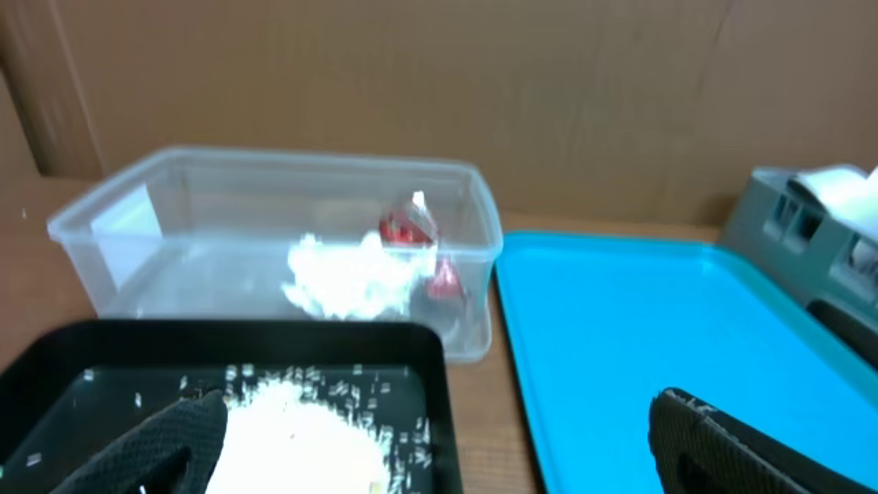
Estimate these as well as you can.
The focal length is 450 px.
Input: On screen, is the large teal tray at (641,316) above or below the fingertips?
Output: In the frame, the large teal tray at (641,316) is above the fingertips.
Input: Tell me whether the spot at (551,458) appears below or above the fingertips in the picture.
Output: In the picture, the spot at (551,458) is below the fingertips.
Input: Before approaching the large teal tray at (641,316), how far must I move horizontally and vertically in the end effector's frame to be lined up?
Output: Move the gripper 19.7 centimetres to the right and 17.9 centimetres down.
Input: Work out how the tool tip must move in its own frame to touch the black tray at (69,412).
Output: Measured from the fingertips in gripper coordinates, the black tray at (69,412) lies 24.2 centimetres to the left, 15.1 centimetres down and 14.0 centimetres forward.
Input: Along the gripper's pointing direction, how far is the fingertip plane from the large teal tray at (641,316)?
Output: That'd be 29.2 centimetres.
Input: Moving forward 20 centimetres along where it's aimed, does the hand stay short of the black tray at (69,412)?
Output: No.
